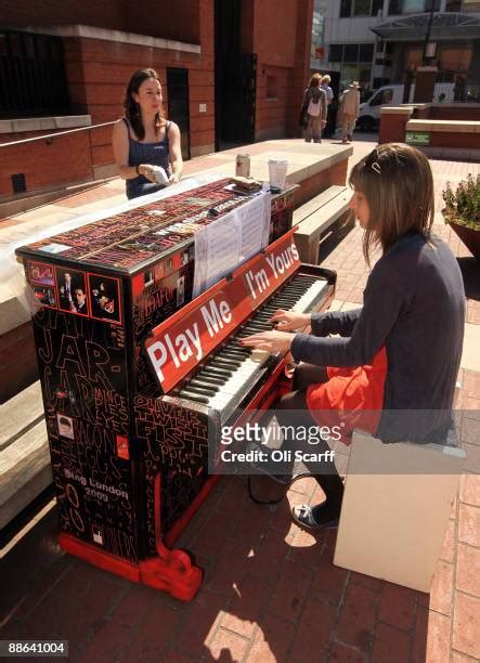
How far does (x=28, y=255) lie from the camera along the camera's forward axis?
2123 millimetres

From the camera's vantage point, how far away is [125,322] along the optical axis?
2.02 meters

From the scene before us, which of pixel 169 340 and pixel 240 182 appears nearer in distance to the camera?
pixel 169 340

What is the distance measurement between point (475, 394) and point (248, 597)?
9.22 feet

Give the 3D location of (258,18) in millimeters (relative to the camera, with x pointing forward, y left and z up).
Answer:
(17547, -649, 11018)

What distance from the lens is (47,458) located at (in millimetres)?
2621

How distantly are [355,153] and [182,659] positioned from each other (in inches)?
720

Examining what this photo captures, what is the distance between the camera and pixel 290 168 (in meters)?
6.71

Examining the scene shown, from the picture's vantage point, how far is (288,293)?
3555 mm

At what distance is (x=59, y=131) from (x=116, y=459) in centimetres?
847

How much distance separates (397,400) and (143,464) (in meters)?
1.24

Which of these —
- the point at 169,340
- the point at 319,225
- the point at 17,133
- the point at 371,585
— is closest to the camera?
the point at 169,340

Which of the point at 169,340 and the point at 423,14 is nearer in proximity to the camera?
the point at 169,340

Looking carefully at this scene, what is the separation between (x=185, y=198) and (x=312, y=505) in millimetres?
2126

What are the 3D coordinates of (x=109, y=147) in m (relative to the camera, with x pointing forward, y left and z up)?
(10.20, 2.66, 3.76)

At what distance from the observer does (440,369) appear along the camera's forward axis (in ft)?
7.17

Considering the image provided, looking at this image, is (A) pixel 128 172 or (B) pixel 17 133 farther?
(B) pixel 17 133

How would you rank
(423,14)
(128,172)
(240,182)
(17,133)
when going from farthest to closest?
1. (423,14)
2. (17,133)
3. (128,172)
4. (240,182)

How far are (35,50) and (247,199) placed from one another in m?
7.90

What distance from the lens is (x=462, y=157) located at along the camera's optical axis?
17266mm

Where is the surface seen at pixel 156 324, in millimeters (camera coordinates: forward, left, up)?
(2236, 375, 32)

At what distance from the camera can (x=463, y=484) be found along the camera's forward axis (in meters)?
3.44

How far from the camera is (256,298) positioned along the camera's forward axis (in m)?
3.14
